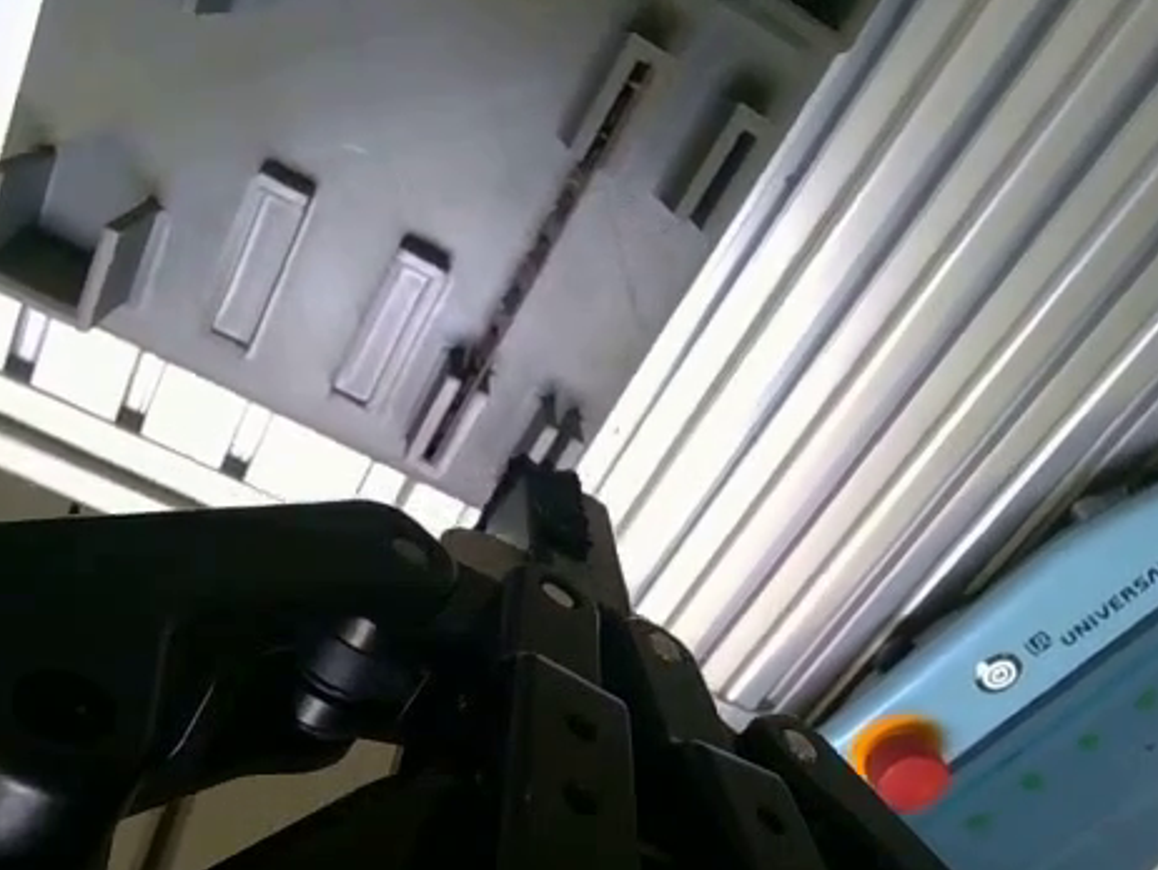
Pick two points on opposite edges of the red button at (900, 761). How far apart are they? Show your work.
True size ≈ 3.0 cm
Endpoints: (886, 737), (927, 805)
Apparent size = √((927 - 886)² + (805 - 737)²) = 79 px
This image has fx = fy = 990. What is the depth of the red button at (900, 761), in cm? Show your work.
Distance from the camera = focal length × true size / apparent size = 990 × 3.0 / 79 = 37.6 cm
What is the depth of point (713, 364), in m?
0.35
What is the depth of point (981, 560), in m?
0.39
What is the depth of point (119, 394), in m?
0.34
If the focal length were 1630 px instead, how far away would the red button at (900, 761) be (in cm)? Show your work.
Distance from the camera = focal length × true size / apparent size = 1630 × 3.0 / 79 = 61.9 cm
